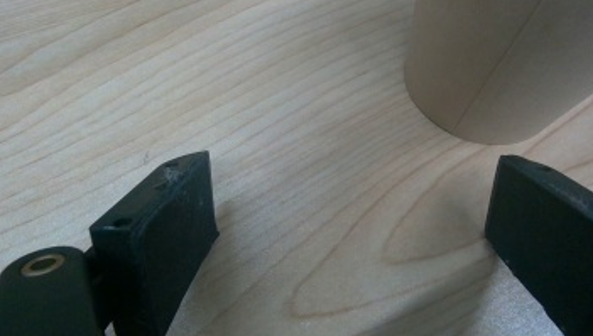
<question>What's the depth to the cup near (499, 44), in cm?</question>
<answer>7.9 cm</answer>
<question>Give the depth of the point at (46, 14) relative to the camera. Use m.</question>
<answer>0.144 m</answer>
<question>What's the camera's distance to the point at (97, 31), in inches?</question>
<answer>5.5 in</answer>
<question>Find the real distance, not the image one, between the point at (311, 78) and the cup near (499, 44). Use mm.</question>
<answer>62 mm</answer>
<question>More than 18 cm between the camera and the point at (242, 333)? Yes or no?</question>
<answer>no</answer>
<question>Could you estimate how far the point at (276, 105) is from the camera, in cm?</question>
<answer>12.2 cm</answer>
